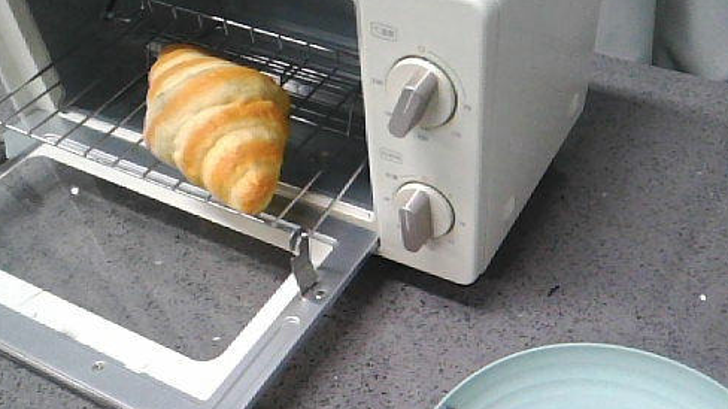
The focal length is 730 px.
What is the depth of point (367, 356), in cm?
42.8
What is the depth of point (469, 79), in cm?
32.9
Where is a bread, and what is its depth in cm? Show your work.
Position in the image: (218, 114)
Endpoints: (146, 102), (283, 153)
Apparent span = √((283 − 146)² + (153 − 102)²) = 146 px
Physical span ≈ 8.4 cm
Distance = focal length × physical span ÷ apparent span = 730 × 8.4 ÷ 146 = 42.0 cm
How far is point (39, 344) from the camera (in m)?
0.39
